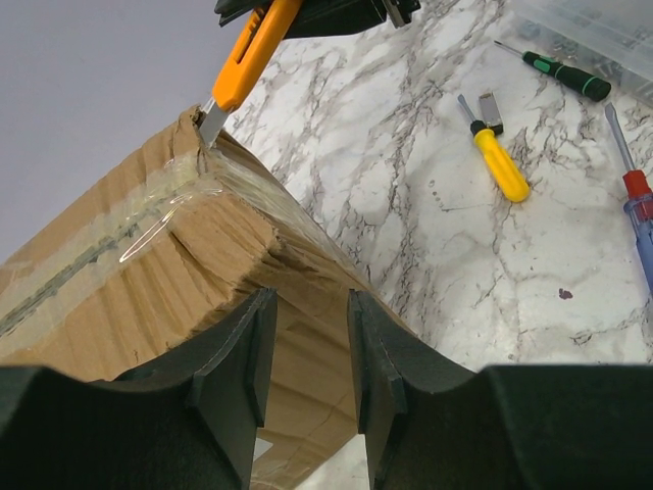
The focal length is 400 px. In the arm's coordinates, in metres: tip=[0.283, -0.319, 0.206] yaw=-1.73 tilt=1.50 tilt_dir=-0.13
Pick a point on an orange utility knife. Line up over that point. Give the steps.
Orange utility knife: at (268, 25)
Spot straight below the gripper: (428, 411)
Error right in the image ~ -0.011 m
Error up in the image ~ 0.151 m
Image right, in the arm's axes = (cos(yaw), sin(yaw)) = (cos(-1.73), sin(-1.73)) = (-0.159, -0.987)
Image up, in the arm's axes = (-sin(yaw), cos(yaw)) = (0.987, -0.159)
Move = error right * image right + error up * image up = -0.011 * (-0.159, -0.987) + 0.151 * (0.987, -0.159) = (0.151, -0.013) m
New position = tip + move = (0.283, -0.319) + (0.151, -0.013) = (0.434, -0.332) m
Length of the move = sqrt(0.151**2 + (-0.013)**2) = 0.152 m
Lined up before moving (within 0.02 m)? 0.152 >= 0.02, so no
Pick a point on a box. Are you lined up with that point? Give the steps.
Box: at (189, 227)
Spot straight below the gripper: (428, 411)
Error right in the image ~ -0.048 m
Error up in the image ~ 0.036 m
Image right, in the arm's axes = (cos(yaw), sin(yaw)) = (cos(-1.73), sin(-1.73)) = (-0.159, -0.987)
Image up, in the arm's axes = (-sin(yaw), cos(yaw)) = (0.987, -0.159)
Move = error right * image right + error up * image up = -0.048 * (-0.159, -0.987) + 0.036 * (0.987, -0.159) = (0.043, 0.042) m
New position = tip + move = (0.283, -0.319) + (0.043, 0.042) = (0.326, -0.277) m
Length of the move = sqrt(0.043**2 + 0.042**2) = 0.060 m
Lined up (within 0.02 m)? 0.060 >= 0.02, so no
